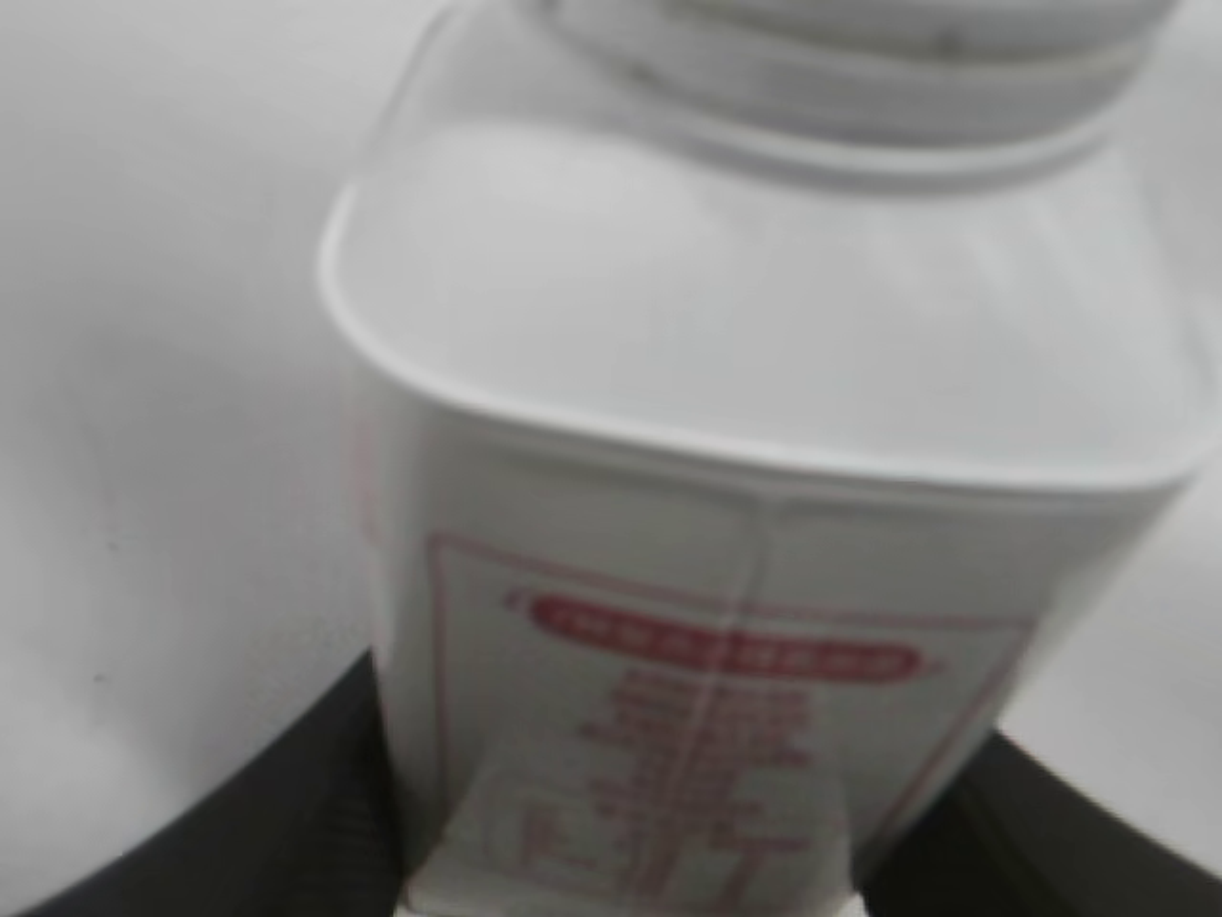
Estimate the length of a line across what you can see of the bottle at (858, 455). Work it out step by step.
Actual size ~ 16.1 cm
Edge pixels: (359, 459), (1205, 453)
Apparent size = sqrt((1205 - 359)**2 + (459 - 453)**2) = 846 px
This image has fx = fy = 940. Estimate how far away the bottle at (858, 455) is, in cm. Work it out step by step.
Distance = focal length * actual size / apparent size = 940 * 16.1 / 846 = 17.9 cm
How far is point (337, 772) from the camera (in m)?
0.087
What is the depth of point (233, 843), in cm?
7.6
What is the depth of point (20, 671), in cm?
12.1
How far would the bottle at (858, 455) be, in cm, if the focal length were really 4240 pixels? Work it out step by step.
Distance = focal length * actual size / apparent size = 4240 * 16.1 / 846 = 80.7 cm
